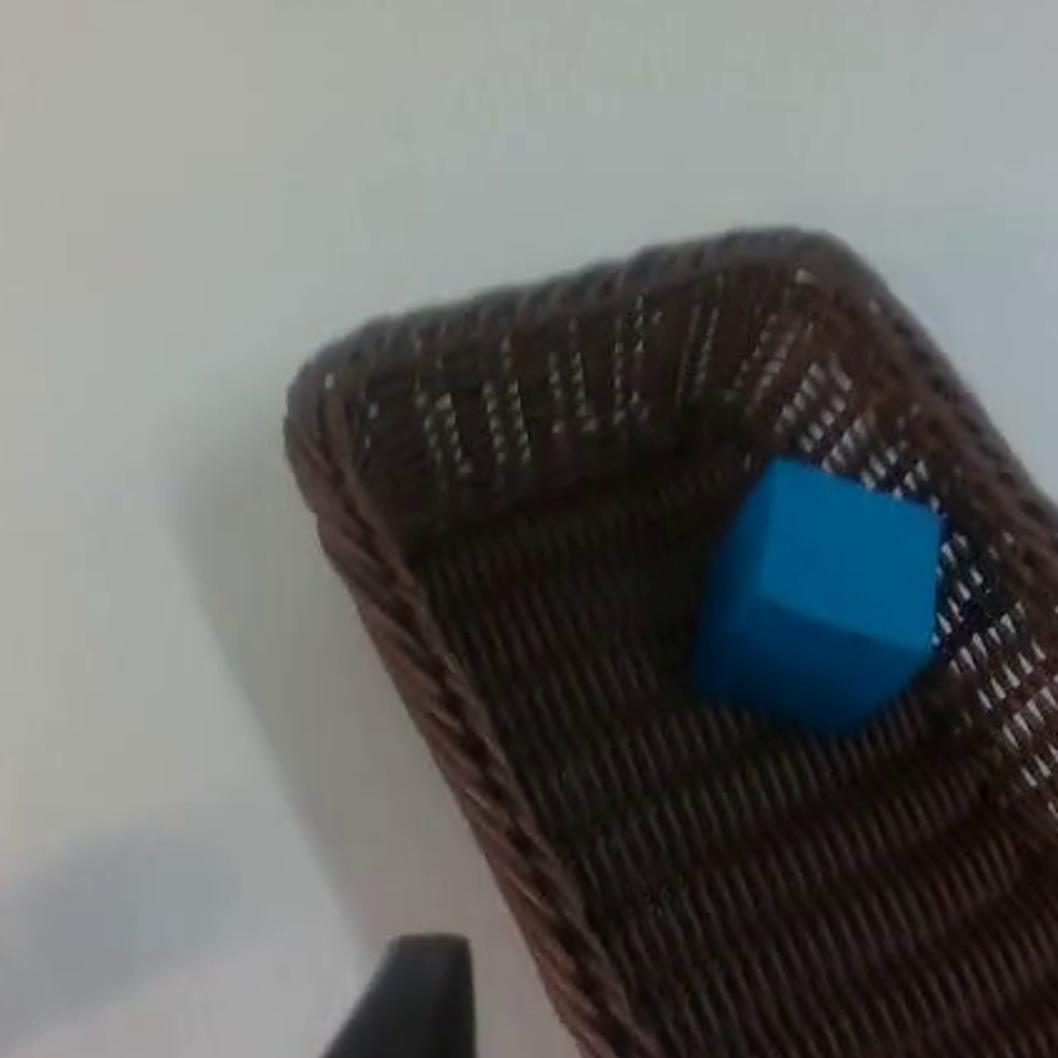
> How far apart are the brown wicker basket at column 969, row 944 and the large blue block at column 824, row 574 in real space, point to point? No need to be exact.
Somewhere around 11 cm.
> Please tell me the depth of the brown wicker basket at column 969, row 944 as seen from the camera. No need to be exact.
Looks like 42 cm.
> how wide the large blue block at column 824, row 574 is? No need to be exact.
roughly 6 cm
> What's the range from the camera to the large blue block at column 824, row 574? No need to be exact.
40 cm or so.
